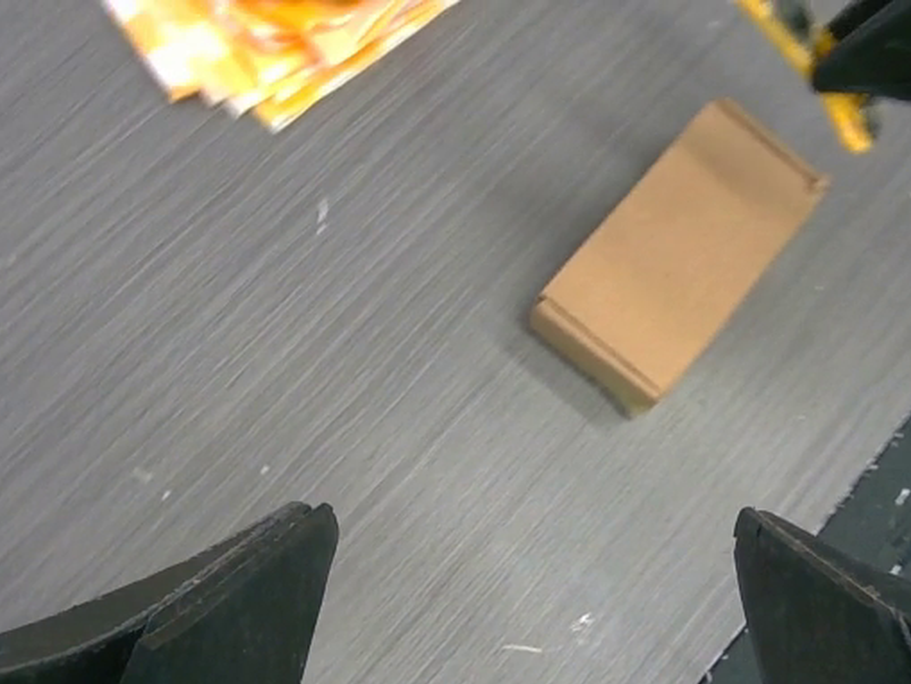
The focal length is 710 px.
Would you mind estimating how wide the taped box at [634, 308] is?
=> 9.2 centimeters
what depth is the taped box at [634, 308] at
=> 41.0 centimeters
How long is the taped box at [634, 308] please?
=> 19.0 centimeters
